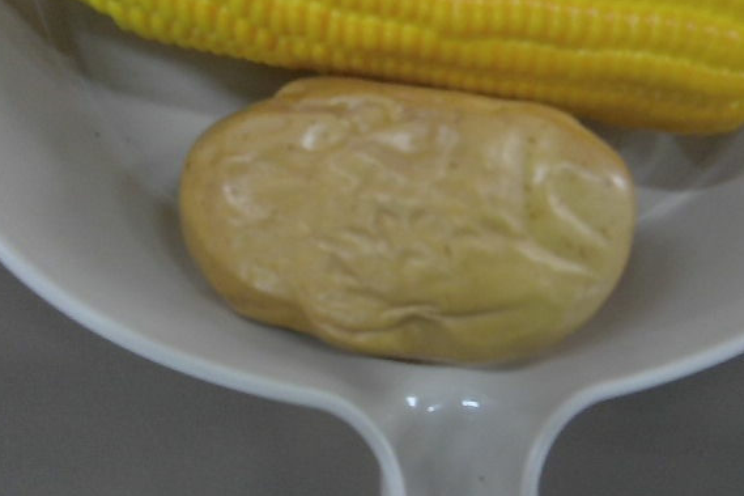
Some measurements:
How long is the potato at (405, 217) in actual size?
Around 9.8cm.

What does the potato at (405, 217) measure across?
Around 5.9cm.

Checking: how far is the potato at (405, 217) from my camera right now?
Around 12.4cm.

